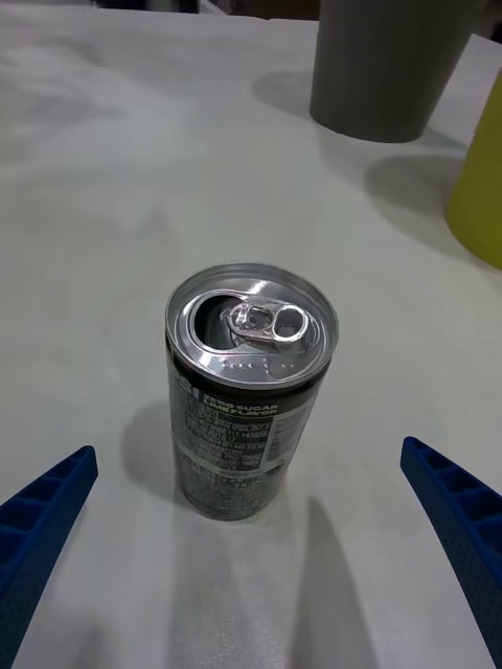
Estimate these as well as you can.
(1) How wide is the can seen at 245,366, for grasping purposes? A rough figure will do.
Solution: 5 cm, roughly.
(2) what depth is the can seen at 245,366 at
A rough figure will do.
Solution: I'd say 11 cm.
